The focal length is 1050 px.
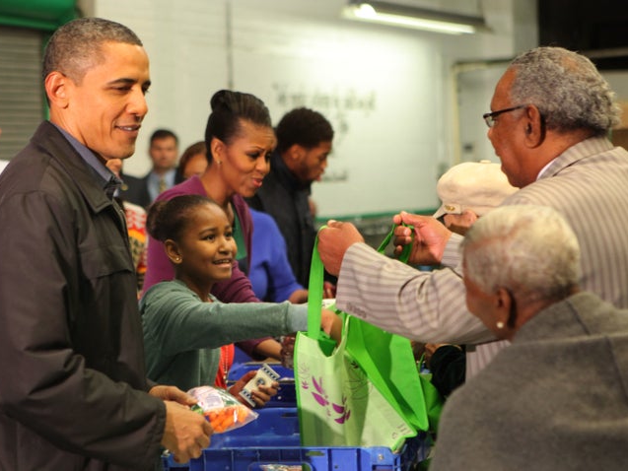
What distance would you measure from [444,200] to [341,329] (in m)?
0.64

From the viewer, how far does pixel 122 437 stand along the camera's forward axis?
2024mm

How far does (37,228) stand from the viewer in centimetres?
196

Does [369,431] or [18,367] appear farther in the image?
[369,431]

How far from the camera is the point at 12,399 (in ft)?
6.36

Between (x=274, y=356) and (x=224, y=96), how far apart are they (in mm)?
957

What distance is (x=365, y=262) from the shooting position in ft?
7.66

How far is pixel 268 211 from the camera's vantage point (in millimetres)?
4842

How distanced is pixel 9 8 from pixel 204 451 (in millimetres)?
5304

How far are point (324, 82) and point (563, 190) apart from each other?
314 inches

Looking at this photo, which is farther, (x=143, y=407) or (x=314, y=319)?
(x=314, y=319)

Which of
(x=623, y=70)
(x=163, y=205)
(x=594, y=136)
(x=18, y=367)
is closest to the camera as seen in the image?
(x=18, y=367)

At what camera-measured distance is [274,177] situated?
492 cm

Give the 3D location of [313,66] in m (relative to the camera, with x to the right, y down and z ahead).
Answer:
(-0.01, -1.58, 9.83)

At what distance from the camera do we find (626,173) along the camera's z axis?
2.22 metres

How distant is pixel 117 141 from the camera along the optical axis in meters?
2.22

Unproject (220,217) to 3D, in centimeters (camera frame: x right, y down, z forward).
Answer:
(-28, -5, 312)

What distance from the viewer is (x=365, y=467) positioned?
2321mm

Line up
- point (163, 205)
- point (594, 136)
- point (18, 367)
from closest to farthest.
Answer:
point (18, 367) < point (594, 136) < point (163, 205)

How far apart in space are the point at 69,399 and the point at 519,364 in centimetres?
83

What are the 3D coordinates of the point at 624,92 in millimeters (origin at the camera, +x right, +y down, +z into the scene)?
(3679, -1700, 12445)

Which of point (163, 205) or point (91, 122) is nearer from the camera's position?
point (91, 122)

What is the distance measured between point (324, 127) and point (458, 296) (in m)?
2.86
